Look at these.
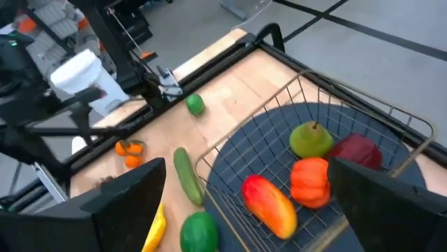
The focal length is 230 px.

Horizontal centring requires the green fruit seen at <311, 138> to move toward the left.
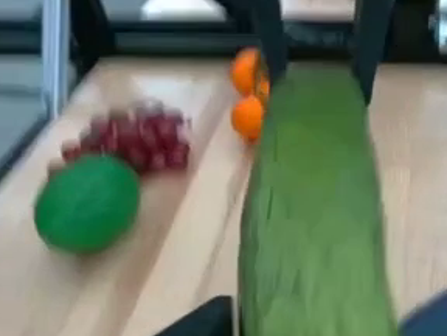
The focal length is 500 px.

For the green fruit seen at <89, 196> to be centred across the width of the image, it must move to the right.
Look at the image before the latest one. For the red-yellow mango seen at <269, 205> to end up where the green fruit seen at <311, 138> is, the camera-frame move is 7.8 cm right, 10.5 cm up and 2.4 cm forward.
